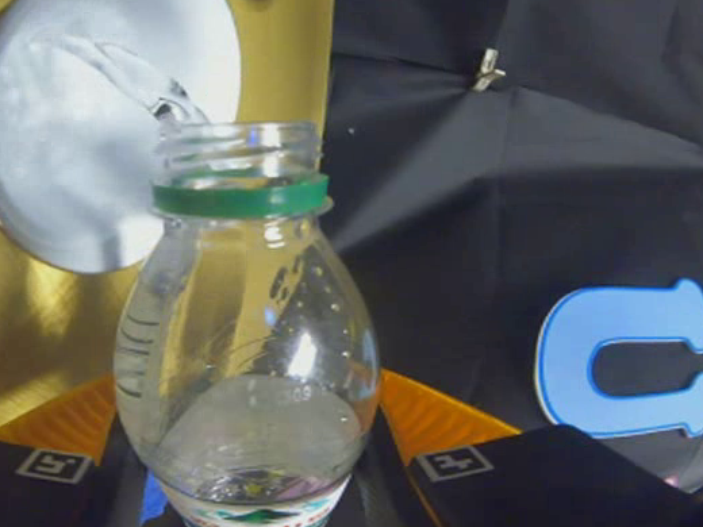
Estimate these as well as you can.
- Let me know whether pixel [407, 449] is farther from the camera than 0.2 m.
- no
